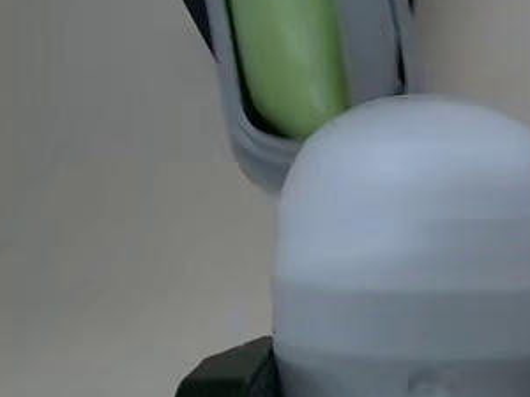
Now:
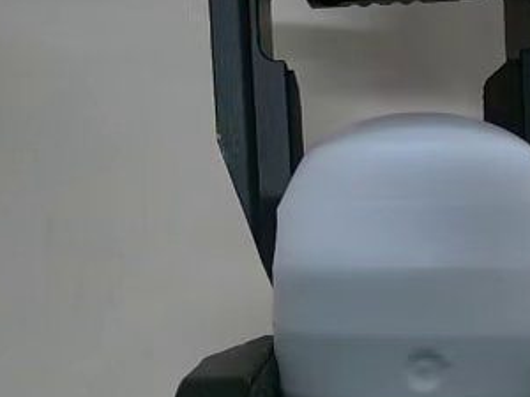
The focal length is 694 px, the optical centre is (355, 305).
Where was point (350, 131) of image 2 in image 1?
moved
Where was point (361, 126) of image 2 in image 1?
moved
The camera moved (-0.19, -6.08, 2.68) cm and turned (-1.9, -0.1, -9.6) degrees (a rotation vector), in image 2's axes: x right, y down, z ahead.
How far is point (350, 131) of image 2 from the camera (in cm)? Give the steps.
In image 1: it moved, so can't triangulate
Depth by eye ≈ 9.6 cm
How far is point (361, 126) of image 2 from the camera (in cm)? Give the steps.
In image 1: it moved, so can't triangulate
Depth by eye ≈ 9.7 cm
